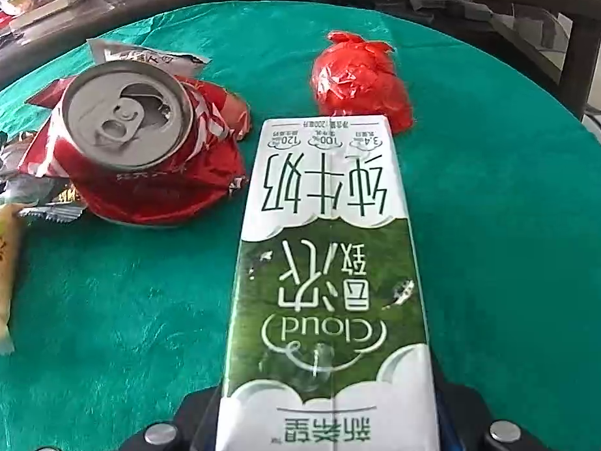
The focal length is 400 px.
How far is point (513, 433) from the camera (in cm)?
7.5
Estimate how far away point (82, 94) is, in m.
0.12
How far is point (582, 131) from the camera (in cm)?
21.1
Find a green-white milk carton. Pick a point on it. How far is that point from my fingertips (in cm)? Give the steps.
Where the fingertips would meet: at (332, 372), depth ≈ 12.9 cm
Green-white milk carton: at (327, 399), depth ≈ 8.0 cm
Forward = object depth - fingertip depth = 8.0 - 12.9 = -4.9 cm
Right of the fingertips ≈ -0.1 cm
Down from the fingertips ≈ -0.8 cm
Distance = sqrt(forward^2 + right^2 + down^2) = sqrt((-4.9)^2 + (-0.1)^2 + (-0.8)^2) = 5.0 cm
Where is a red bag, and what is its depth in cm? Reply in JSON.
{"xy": [353, 75], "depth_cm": 18.6}
